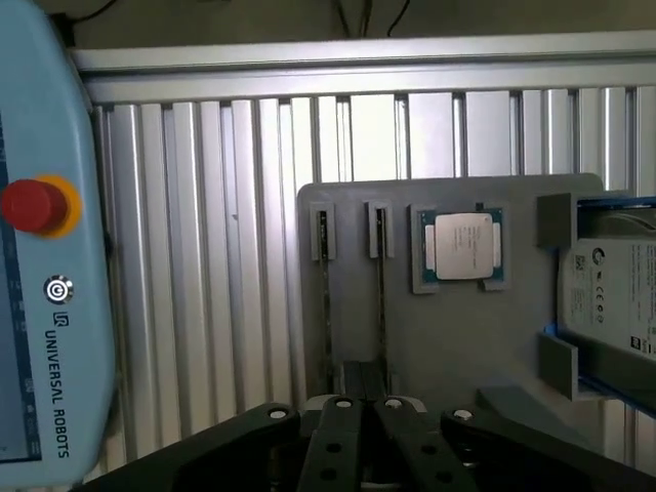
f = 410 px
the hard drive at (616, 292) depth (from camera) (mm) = 214
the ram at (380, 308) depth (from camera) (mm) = 270
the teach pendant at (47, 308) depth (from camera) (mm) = 238
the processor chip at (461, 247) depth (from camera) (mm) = 257
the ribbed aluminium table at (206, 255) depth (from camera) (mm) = 280
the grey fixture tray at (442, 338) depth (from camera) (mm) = 274
